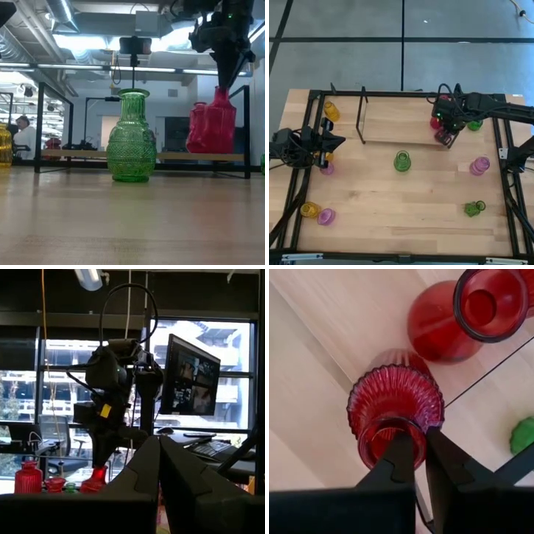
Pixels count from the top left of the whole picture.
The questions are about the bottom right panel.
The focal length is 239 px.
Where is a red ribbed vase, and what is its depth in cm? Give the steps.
Position in the image: (396, 405)
Edges: (351, 431), (443, 400)
Apparent size = sqrt((443 - 351)^2 + (431 - 400)^2) = 97 px
True size ≈ 5.1 cm
Distance = focal length * true size / apparent size = 239 * 5.1 / 97 = 12.6 cm
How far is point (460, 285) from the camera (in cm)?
13.1
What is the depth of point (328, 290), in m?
0.217
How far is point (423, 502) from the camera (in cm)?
29.6
